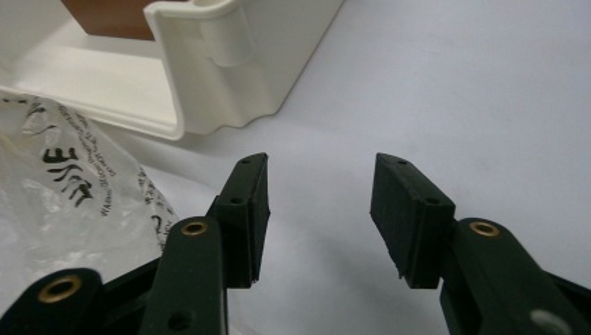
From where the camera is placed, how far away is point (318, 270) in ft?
0.41

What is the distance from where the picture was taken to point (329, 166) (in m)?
0.15

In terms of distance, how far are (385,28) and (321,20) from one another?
47mm

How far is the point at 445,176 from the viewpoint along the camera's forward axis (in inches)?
5.53

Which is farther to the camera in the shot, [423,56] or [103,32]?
[103,32]

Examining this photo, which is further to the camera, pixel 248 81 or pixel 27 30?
pixel 27 30

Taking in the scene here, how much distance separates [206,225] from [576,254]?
13.5cm

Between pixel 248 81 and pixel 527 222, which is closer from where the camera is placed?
pixel 527 222

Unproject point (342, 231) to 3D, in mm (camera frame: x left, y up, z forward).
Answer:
(-21, -28, 134)

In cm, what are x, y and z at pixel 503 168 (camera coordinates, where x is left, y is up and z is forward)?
(-9.6, 0.0, 13.8)

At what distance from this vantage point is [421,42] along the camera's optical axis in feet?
0.65

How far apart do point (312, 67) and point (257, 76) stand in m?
0.06

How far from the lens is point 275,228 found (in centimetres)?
14.0

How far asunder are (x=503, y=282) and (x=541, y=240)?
8.7cm

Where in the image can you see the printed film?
(77,189)

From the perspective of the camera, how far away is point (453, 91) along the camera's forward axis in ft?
0.56

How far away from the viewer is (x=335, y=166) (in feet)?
0.51

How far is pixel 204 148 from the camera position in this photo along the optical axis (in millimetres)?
176
